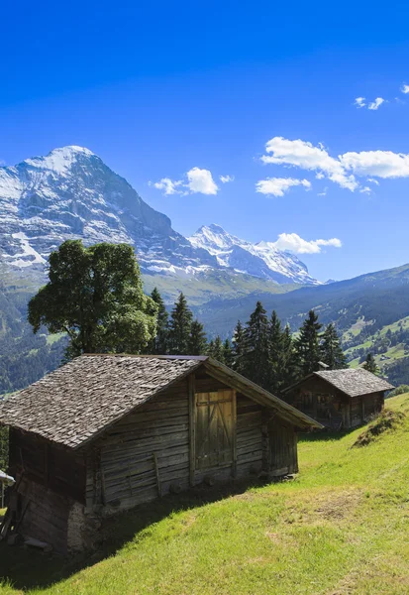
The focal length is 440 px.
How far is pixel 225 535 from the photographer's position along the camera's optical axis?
13.8 metres

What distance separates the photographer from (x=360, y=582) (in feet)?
32.8

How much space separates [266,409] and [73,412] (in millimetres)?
9647

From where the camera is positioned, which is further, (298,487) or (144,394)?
(298,487)

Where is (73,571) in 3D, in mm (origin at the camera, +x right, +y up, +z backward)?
(-4237, -8876, -14109)

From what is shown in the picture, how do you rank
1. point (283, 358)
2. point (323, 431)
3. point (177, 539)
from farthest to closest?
1. point (283, 358)
2. point (323, 431)
3. point (177, 539)

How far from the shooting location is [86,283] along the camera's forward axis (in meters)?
33.0

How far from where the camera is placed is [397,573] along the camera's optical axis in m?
10.1

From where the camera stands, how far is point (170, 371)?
1819cm

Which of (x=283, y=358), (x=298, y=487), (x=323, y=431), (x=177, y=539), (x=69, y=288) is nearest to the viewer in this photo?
(x=177, y=539)

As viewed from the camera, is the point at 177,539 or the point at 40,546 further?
the point at 40,546

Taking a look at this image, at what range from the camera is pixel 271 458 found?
2211cm

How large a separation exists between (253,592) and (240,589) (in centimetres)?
38

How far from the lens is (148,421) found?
1795 cm

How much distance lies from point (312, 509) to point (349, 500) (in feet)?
4.81

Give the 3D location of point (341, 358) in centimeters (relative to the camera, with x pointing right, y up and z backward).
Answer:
(2237, -997, -7125)

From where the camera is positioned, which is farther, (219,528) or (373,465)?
(373,465)

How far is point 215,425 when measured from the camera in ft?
65.9

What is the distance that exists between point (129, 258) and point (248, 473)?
1921cm

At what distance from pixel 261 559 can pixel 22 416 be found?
1293 cm

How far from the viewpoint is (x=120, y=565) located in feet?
43.1

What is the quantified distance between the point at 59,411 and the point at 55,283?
16.3 meters

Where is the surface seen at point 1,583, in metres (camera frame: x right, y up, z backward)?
(-6.70, -9.43, -14.36)
